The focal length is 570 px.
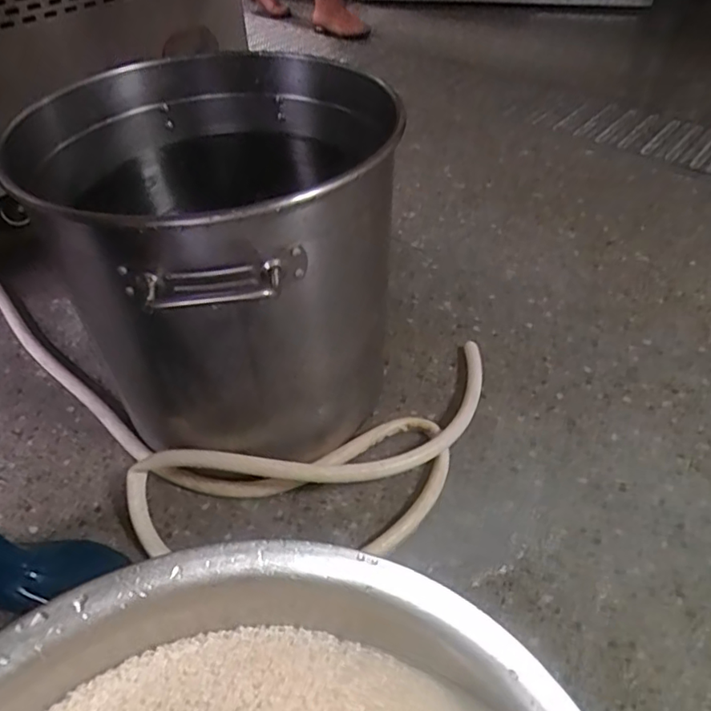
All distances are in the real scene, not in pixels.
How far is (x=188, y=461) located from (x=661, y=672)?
1.838 ft

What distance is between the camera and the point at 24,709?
1.213 feet

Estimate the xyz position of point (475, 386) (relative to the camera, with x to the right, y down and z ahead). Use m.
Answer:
(0.174, 0.045, 0.830)

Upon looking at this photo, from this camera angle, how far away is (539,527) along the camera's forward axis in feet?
2.278

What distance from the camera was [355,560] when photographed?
418mm

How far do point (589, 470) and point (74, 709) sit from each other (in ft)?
2.064

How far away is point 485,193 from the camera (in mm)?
1300

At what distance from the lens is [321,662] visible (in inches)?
17.24

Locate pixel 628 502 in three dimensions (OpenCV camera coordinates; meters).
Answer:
(0.343, 0.185, 0.720)

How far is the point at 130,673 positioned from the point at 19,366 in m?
0.687

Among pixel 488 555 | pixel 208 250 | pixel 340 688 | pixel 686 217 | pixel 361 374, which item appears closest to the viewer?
pixel 340 688

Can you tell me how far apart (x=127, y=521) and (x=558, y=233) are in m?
0.945

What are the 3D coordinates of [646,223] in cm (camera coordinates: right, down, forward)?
(57.4, -26.1, 113.2)

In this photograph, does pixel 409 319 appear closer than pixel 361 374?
No

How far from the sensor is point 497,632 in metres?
0.424

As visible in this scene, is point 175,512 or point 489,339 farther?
point 489,339

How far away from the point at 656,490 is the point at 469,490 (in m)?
0.238

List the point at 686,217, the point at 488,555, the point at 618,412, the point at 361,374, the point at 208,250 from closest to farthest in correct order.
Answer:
the point at 208,250 → the point at 488,555 → the point at 361,374 → the point at 618,412 → the point at 686,217

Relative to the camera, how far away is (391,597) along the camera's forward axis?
1.386 ft

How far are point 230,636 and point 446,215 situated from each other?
0.982 m

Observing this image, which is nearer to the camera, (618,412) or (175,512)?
(175,512)

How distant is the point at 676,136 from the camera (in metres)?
1.409

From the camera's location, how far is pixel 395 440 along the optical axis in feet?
2.588
